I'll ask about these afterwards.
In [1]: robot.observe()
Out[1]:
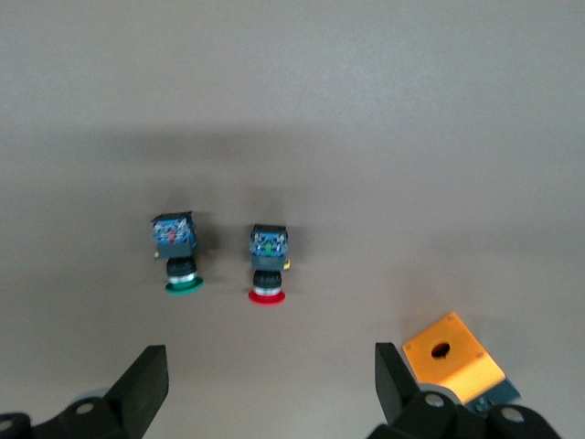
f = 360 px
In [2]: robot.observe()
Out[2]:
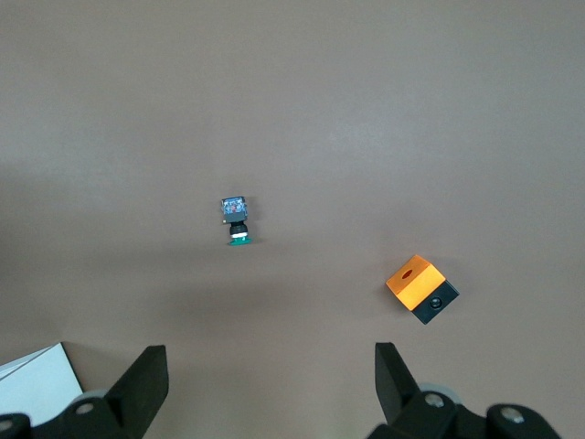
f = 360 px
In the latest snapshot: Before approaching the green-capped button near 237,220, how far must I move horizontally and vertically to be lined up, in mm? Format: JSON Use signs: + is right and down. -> {"right_mm": -78, "down_mm": -12}
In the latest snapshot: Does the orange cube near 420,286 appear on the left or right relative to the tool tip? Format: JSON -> {"estimate": "right"}
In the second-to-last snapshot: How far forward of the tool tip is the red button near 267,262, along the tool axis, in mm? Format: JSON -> {"estimate_mm": 182}
